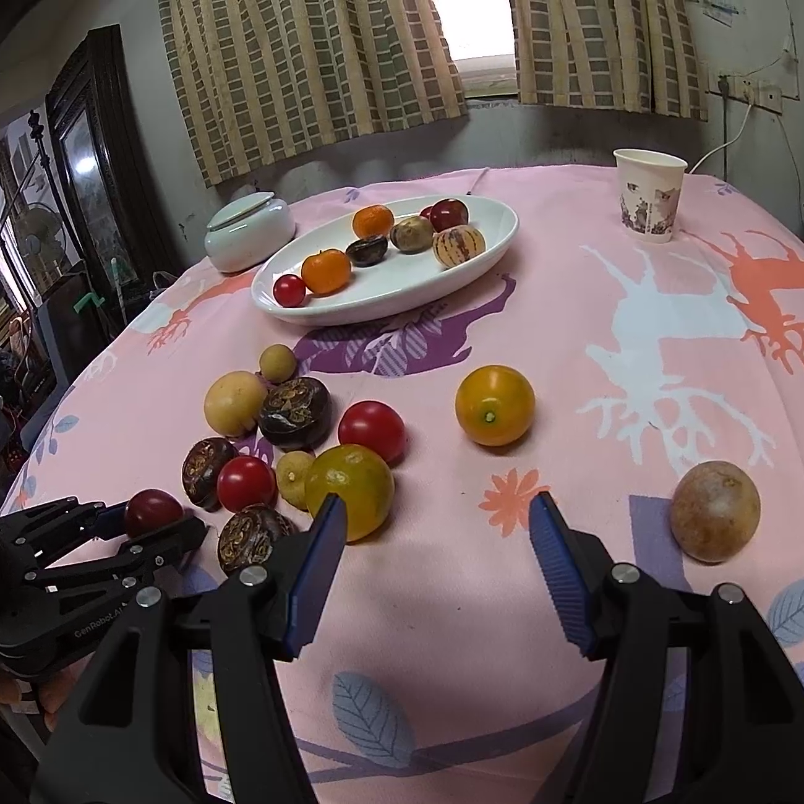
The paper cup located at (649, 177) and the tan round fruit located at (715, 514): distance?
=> 28.8 cm.
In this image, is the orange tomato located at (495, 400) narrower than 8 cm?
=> Yep.
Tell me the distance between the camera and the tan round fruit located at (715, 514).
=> 10.9 cm.
